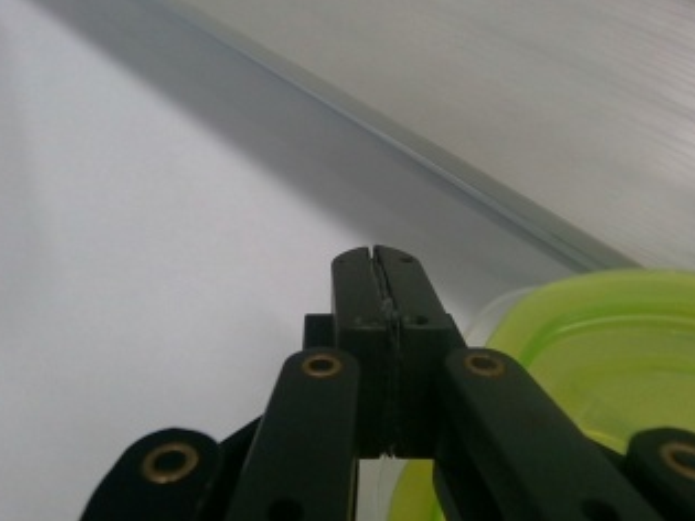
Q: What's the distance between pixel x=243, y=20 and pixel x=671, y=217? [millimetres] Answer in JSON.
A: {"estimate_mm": 189}
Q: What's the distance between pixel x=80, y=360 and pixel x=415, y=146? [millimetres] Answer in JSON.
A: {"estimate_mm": 143}
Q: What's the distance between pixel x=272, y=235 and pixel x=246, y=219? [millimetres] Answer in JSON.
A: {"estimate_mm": 13}
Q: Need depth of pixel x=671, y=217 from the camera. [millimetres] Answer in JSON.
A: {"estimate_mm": 157}
